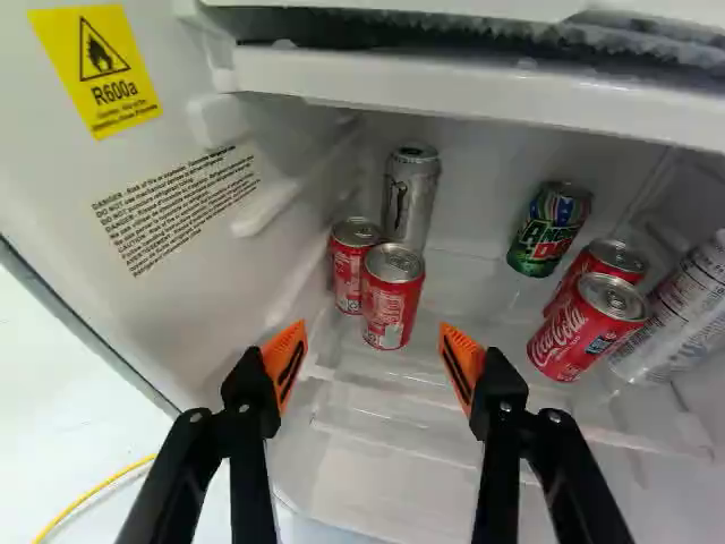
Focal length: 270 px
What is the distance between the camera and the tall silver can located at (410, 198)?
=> 310 millimetres or so.
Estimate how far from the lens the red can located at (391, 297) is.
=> Around 241 millimetres.
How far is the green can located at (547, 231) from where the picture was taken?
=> About 341 millimetres from the camera.
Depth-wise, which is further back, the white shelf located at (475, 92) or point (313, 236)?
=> That would be point (313, 236).
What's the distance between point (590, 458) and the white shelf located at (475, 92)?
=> Around 144 millimetres.
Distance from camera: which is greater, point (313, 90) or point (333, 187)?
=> Point (333, 187) is further away.
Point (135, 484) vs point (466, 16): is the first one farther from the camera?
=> yep
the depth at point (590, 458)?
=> I'd estimate 97 millimetres.
